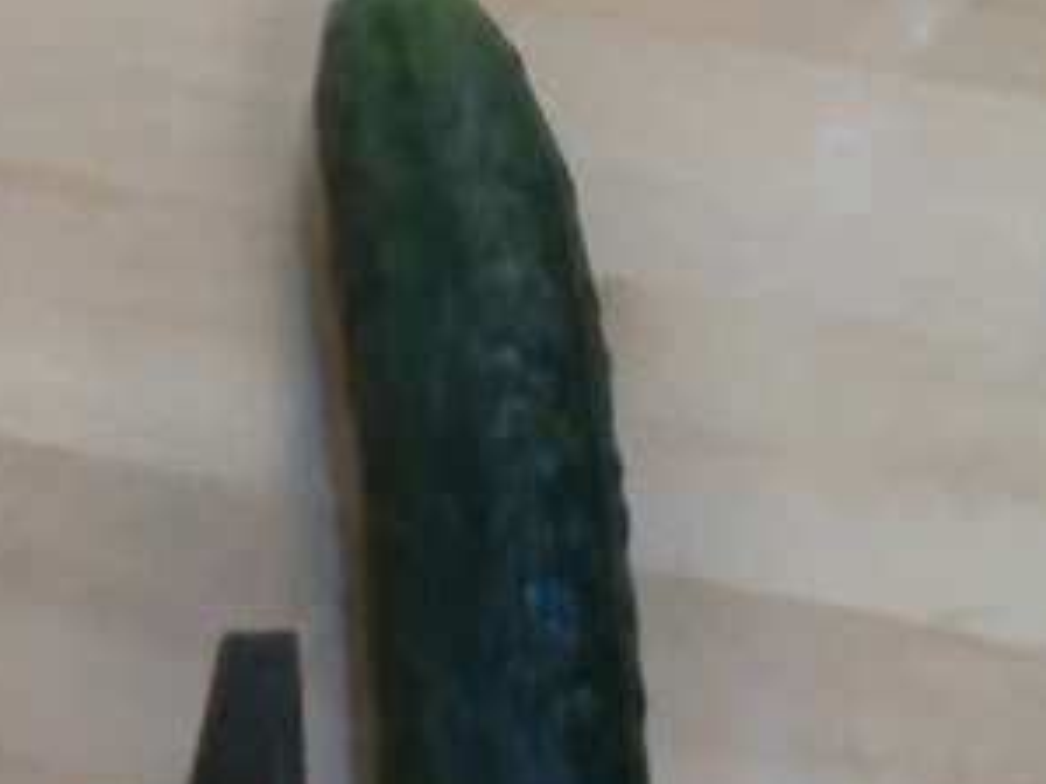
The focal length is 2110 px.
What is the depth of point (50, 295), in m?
0.35
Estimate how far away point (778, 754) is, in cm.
31.5
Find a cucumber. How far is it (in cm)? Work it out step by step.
Location: (502, 621)
Edges: (361, 504), (619, 482)
Size in pixels = sqrt((619 - 361)^2 + (504 - 482)^2) = 259 px
Physical size ≈ 3.7 cm
Distance = focal length * physical size / size in pixels = 2110 * 3.7 / 259 = 30.1 cm
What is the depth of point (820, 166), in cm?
35.6
